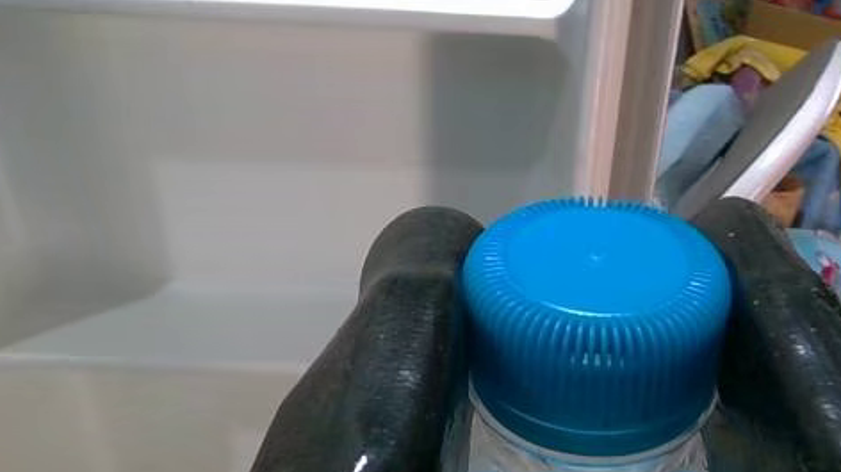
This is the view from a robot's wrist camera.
Would a 0.01 metres slot accommodate the blue cap located at (599,301) widthwise? (yes/no) No.
